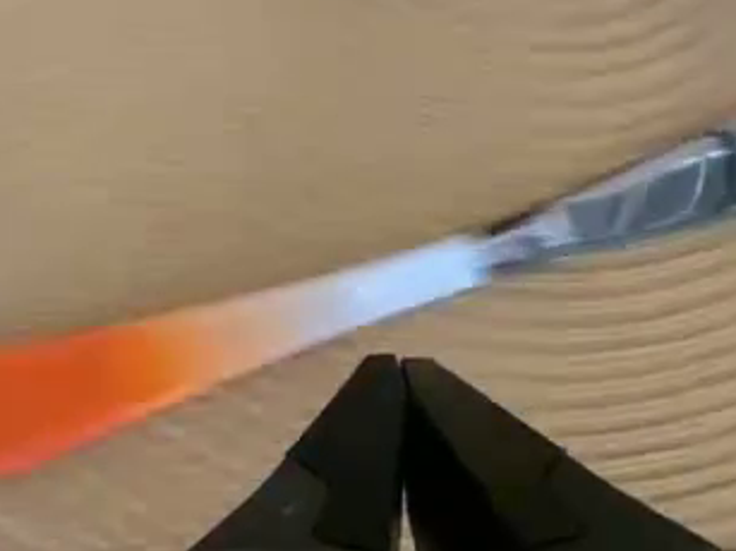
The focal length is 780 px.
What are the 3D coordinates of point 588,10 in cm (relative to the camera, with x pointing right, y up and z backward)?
(4.2, 5.1, -15.1)

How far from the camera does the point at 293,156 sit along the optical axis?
0.468 ft

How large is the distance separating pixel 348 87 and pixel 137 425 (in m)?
0.072

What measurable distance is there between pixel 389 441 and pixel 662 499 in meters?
0.095

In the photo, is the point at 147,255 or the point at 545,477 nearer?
the point at 545,477

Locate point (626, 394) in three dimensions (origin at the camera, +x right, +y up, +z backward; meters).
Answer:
(0.049, -0.023, -0.152)

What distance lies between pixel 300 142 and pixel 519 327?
0.053 metres

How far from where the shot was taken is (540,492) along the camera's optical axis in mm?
68

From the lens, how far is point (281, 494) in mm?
67

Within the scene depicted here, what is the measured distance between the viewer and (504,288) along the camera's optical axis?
0.148 m

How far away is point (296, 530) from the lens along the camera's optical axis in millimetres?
61

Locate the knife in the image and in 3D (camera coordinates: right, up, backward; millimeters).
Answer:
(483, 259), at (21, 3, -147)

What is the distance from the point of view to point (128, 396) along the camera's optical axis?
0.446 feet

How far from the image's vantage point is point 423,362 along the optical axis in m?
0.103

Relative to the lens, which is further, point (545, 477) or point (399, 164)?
point (399, 164)

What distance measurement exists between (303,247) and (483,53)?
5.0cm

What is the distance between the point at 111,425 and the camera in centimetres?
13.6
